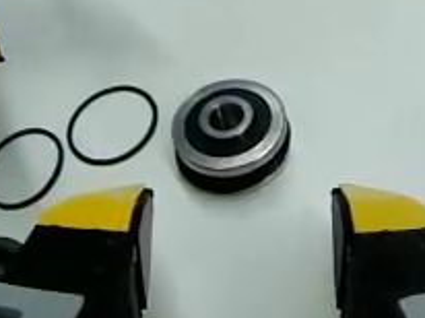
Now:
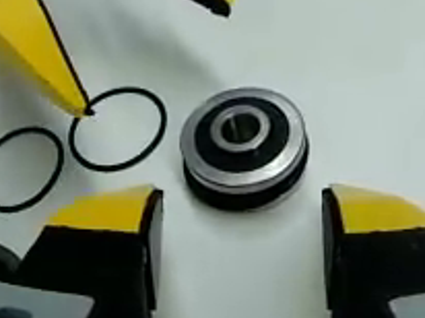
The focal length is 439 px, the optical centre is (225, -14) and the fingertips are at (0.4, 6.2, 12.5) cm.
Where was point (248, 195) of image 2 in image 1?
[236, 177]
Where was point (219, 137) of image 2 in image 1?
[207, 125]
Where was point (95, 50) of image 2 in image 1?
[85, 49]
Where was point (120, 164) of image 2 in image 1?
[117, 157]
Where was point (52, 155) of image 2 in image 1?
[52, 154]
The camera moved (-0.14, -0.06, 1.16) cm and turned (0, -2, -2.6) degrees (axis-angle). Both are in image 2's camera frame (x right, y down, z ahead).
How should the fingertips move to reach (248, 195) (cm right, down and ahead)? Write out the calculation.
In image 1: (236, 177)
Lens distortion: too large to triangulate
Depth by eye ~ 12.2 cm
Right of the camera ~ 0.7 cm
Down from the camera ~ 6.3 cm
From the fingertips = (right, down, depth) - fingertips = (0.7, 6.3, 12.2) - (0.4, 6.2, 12.5) = (0.3, 0.1, -0.3) cm
If I closed now, would that point be between the fingertips? yes
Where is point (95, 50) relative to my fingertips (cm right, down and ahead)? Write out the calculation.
In image 1: (85, 49)
Lens distortion: small
Corrected for the turn = (85, 49) rotated by (0, 2, 2.6) degrees = (99, 42)
Disparity in y = 42 - 50 = -8 px, too small to triangulate
Depth by eye ~ 21.4 cm
Right of the camera ~ -6.6 cm
Down from the camera ~ 3.3 cm
From the fingertips = (right, down, depth) - fingertips = (-6.6, 3.3, 21.4) - (0.4, 6.2, 12.5) = (-7.0, -2.9, 8.9) cm
If I closed now, would that point be between the fingertips? no
